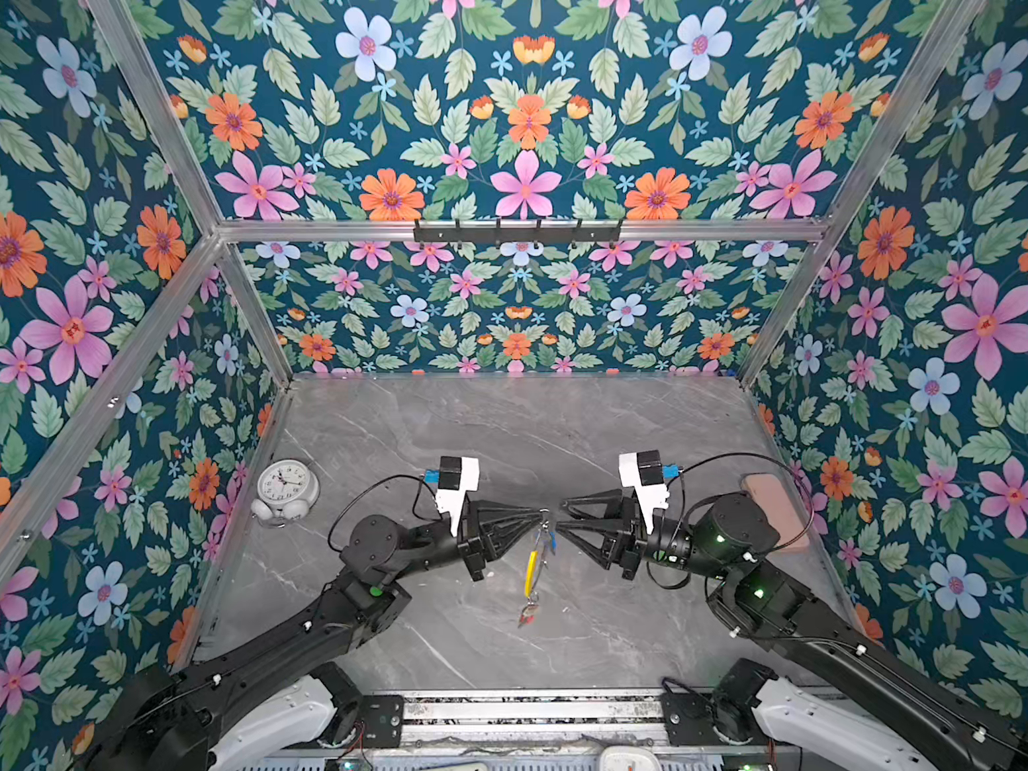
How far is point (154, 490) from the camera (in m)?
0.815
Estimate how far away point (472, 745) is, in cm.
74.1
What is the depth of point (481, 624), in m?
0.855
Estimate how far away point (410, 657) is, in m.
0.823
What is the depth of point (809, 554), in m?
0.929
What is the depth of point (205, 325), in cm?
95.2
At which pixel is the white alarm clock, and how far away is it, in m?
(286, 488), 0.977 m
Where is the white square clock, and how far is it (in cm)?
(626, 770), 69.0 cm
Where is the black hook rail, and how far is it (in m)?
(586, 233), 0.937 m
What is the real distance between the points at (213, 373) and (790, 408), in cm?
125.6
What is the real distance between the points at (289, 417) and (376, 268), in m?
0.424
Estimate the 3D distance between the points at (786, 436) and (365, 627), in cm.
102.0
